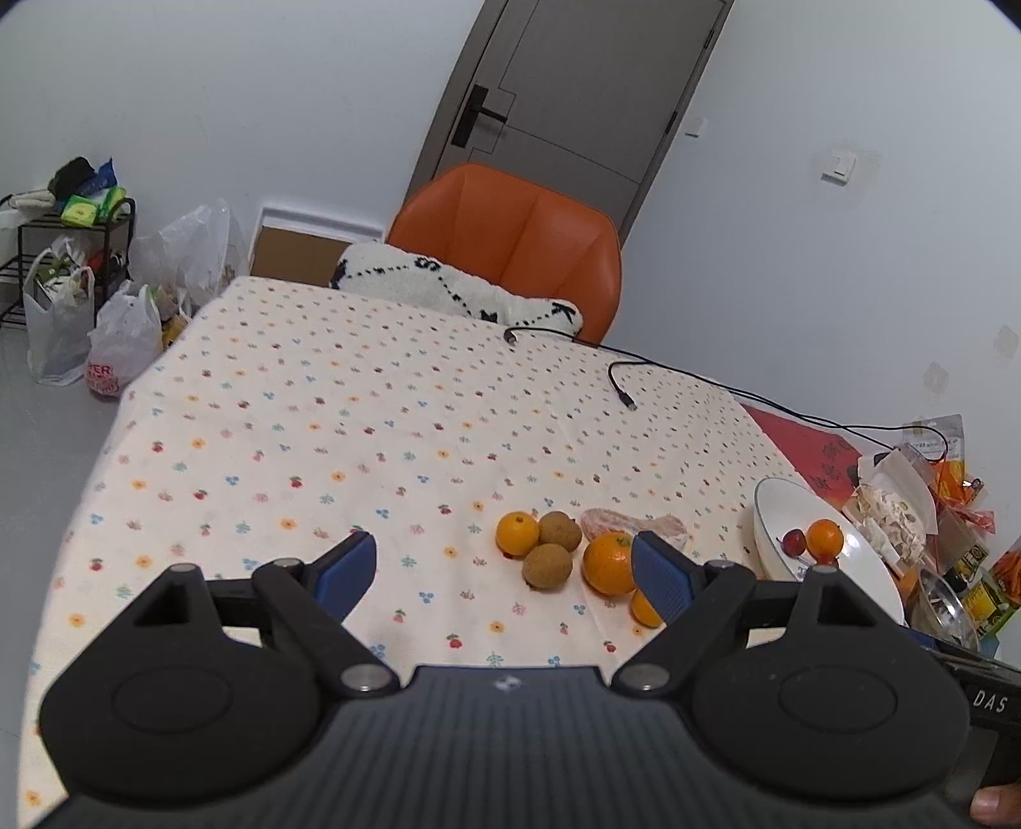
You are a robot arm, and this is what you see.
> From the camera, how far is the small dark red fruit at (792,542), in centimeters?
Roughly 36.5 centimeters.
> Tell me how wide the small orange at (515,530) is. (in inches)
Roughly 1.0 inches.
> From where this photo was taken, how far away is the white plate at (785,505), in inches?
Roughly 16.1 inches.
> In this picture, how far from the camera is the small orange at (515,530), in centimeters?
Roughly 26.2 centimeters.
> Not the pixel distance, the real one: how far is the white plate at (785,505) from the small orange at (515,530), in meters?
Roughly 0.309 meters.
